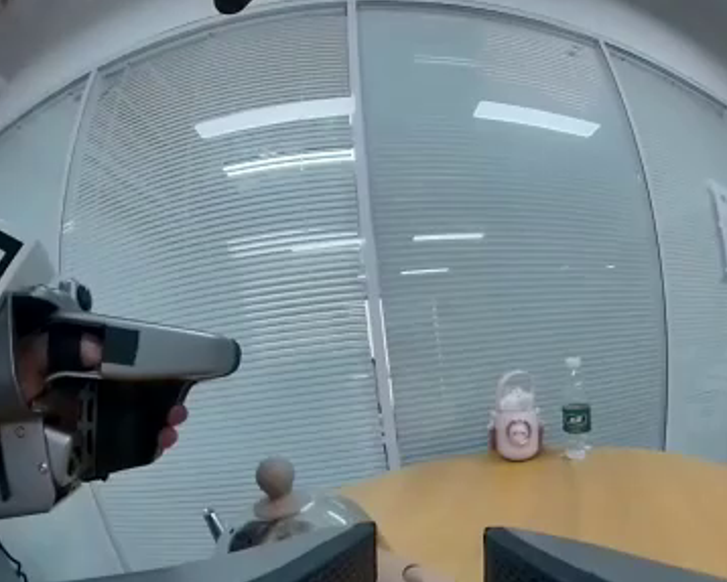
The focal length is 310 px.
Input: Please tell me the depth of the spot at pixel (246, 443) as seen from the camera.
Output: around 79.2 cm
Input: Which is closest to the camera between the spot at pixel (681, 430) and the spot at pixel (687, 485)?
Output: the spot at pixel (687, 485)
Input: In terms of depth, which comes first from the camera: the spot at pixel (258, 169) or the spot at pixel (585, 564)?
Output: the spot at pixel (585, 564)
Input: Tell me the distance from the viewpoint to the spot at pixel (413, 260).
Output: around 87.2 cm
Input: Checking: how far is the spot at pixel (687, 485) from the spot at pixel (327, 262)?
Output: around 96.1 cm
